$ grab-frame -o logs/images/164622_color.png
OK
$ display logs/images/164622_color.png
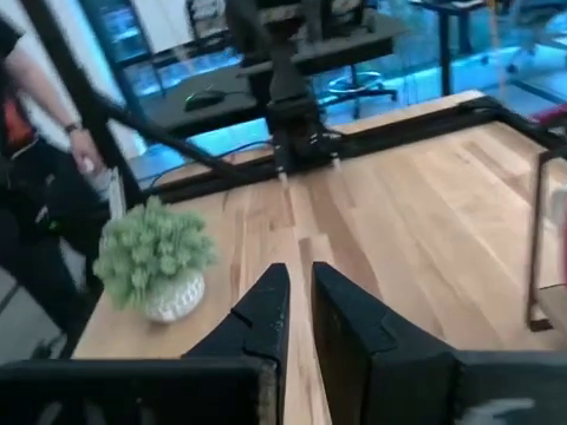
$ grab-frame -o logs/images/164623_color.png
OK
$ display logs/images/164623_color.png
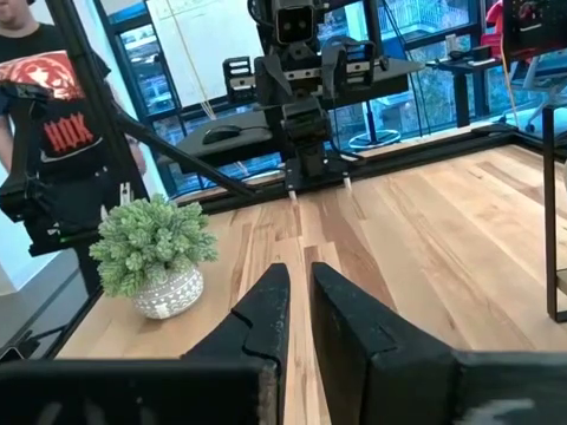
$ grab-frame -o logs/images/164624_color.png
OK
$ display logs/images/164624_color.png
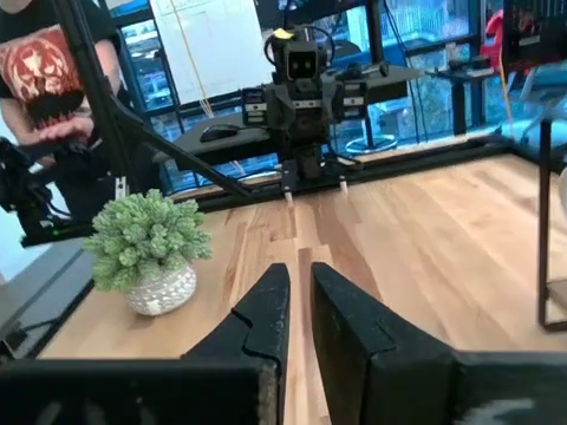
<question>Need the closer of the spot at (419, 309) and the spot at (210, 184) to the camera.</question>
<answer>the spot at (419, 309)</answer>
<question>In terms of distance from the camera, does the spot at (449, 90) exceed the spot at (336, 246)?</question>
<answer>yes</answer>
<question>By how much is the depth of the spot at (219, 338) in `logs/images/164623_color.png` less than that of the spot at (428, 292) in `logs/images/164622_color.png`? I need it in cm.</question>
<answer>37.4 cm</answer>
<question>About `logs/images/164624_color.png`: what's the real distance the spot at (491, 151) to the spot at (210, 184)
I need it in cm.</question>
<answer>58.9 cm</answer>
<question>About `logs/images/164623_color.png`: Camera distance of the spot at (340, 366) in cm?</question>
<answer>7.6 cm</answer>
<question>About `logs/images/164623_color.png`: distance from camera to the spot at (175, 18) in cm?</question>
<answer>304.0 cm</answer>
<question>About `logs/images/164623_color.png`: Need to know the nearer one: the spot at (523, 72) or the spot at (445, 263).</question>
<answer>the spot at (445, 263)</answer>
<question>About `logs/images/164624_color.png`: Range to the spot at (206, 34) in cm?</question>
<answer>305.7 cm</answer>
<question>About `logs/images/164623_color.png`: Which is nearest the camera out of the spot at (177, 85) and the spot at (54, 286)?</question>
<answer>the spot at (54, 286)</answer>
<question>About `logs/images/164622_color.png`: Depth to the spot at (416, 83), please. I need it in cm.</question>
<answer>333.4 cm</answer>
